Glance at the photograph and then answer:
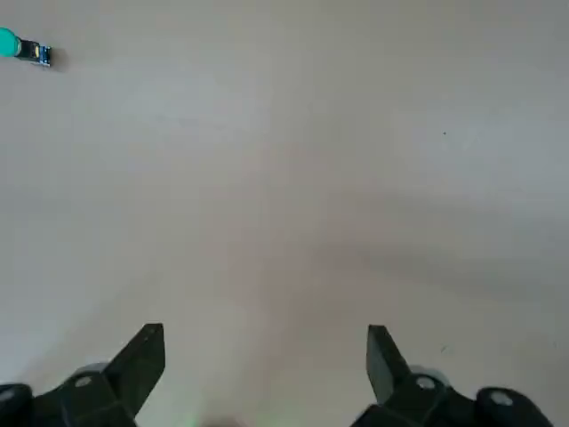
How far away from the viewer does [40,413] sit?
9.3 centimetres

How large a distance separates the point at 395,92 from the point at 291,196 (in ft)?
0.782

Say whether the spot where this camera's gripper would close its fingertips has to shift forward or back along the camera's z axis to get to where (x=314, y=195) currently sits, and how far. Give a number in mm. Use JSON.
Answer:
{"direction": "forward", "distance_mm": 436}

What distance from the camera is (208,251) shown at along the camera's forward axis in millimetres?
619

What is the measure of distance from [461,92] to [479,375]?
1.686ft

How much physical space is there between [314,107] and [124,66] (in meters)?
0.321

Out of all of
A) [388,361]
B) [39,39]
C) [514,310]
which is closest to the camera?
[388,361]

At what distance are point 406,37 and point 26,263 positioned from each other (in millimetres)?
777

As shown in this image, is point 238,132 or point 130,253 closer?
point 238,132

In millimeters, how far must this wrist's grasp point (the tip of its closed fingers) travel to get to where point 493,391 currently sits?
91

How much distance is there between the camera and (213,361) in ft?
2.168

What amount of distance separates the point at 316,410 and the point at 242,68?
25.33 inches

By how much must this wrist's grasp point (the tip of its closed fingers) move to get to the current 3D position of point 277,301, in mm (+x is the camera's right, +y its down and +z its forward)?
(-7, 101, 475)

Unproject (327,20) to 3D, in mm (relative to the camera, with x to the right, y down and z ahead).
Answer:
(66, -313, 540)

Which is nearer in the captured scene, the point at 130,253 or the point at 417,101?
the point at 417,101

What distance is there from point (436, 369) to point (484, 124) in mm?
448

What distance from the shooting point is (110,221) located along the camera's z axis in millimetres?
617

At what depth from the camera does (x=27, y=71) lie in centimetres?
57.4

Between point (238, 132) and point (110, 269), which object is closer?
point (238, 132)

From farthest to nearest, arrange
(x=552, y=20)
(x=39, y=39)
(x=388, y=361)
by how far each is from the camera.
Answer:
(x=39, y=39)
(x=552, y=20)
(x=388, y=361)

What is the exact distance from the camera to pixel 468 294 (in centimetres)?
61.3

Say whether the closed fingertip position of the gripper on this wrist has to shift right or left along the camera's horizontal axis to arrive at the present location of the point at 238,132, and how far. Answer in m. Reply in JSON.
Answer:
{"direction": "left", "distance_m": 0.071}

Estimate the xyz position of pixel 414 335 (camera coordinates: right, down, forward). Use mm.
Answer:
(237, 216, 633)

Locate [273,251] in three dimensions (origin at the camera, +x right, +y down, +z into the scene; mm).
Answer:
(-22, 58, 614)

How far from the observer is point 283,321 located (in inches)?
25.14

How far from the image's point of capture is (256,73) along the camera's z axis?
559 millimetres

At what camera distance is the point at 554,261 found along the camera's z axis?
59.4 cm
